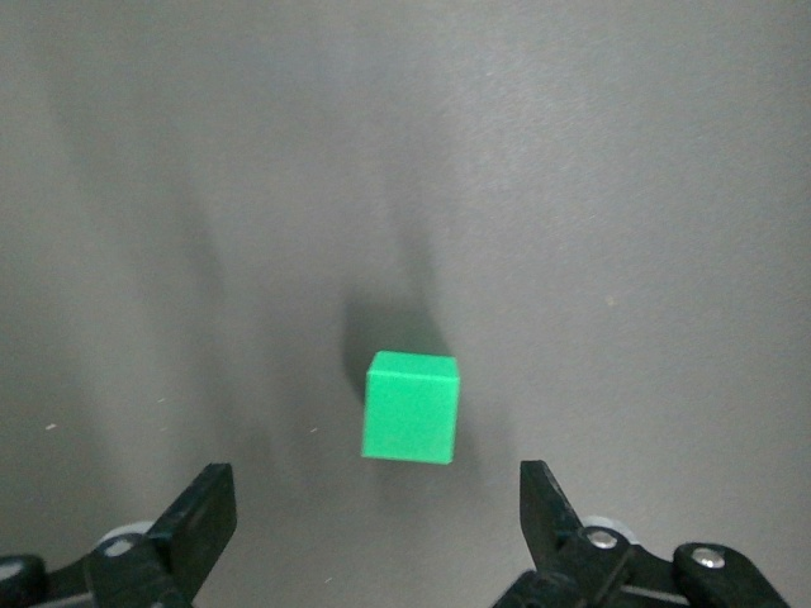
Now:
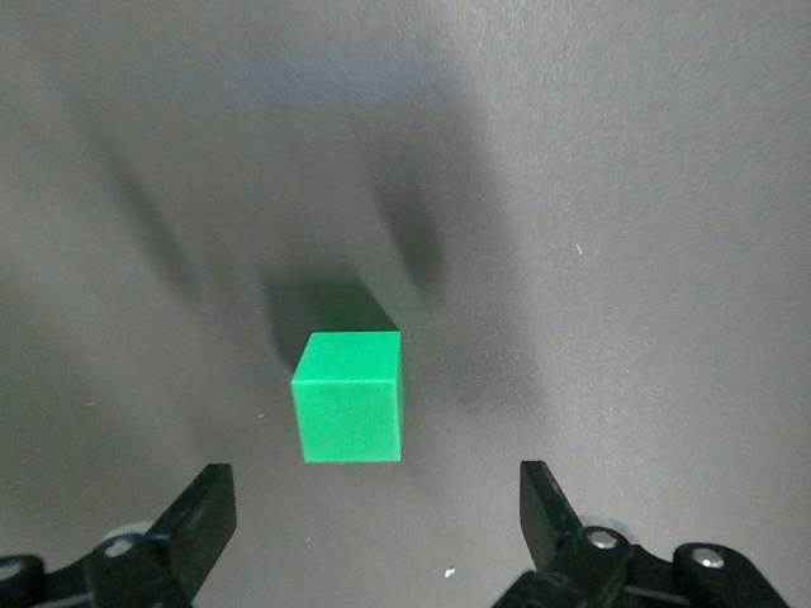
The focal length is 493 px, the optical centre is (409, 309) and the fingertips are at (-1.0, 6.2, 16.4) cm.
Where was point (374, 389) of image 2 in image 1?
[439, 386]
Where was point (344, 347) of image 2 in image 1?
[409, 359]
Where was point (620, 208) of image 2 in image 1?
[642, 270]
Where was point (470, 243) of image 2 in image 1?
[519, 287]
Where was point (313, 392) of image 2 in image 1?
[386, 384]
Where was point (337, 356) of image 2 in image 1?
[406, 361]
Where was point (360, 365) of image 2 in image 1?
[427, 367]
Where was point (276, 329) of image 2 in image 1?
[347, 345]
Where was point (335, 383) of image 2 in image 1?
[406, 377]
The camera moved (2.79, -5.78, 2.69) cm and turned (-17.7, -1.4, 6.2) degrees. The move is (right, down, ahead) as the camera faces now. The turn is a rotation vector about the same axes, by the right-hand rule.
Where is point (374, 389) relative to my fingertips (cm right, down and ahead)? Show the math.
Same point in image 1: (439, 386)
Lens distortion: small
Corrected for the turn = (439, 386) rotated by (17.7, 1.4, -6.2) degrees = (451, 228)
Parallax in y = 228 - 389 = -161 px
Pixels from centre = 228 - 309 = -81 px
Depth = (focal length * move down - pixels from centre * move ahead) / parallax = (493 * (-5.78) - (-81) * 2.69) / (-161) = (-2849.54 - (-217.89)) / (-161) = -2631.65 / (-161) = 16.3 cm
Right of the camera = (x - centre x) * depth / focal length = (374 - 409) * 16.3 / 493 = -1.2 cm
Down from the camera = (y - centre y) * depth / focal length = (389 - 309) * 16.3 / 493 = 2.6 cm
Offset = (right, down, depth) - fingertips = (-1.2, 2.6, 16.3) - (-1.0, 6.2, 16.4) = (-0.2, -3.6, -0.1) cm
Would the fingertips close on that exact spot? no
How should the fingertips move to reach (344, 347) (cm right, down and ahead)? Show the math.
Same point in image 1: (409, 359)
Lens distortion: small
Corrected for the turn = (409, 359) rotated by (17.7, 1.4, -6.2) degrees = (418, 204)
Parallax in y = 204 - 347 = -143 px
Pixels from centre = 204 - 309 = -105 px
Depth = (focal length * move down - pixels from centre * move ahead) / parallax = (493 * (-5.78) - (-105) * 2.69) / (-143) = (-2849.54 - (-282.45)) / (-143) = -2567.09 / (-143) = 18.0 cm
Right of the camera = (x - centre x) * depth / focal length = (344 - 409) * 18.0 / 493 = -2.4 cm
Down from the camera = (y - centre y) * depth / focal length = (347 - 309) * 18.0 / 493 = 1.4 cm
Offset = (right, down, depth) - fingertips = (-2.4, 1.4, 18.0) - (-1.0, 6.2, 16.4) = (-1.4, -4.8, 1.6) cm
Would the fingertips close on that exact spot? no
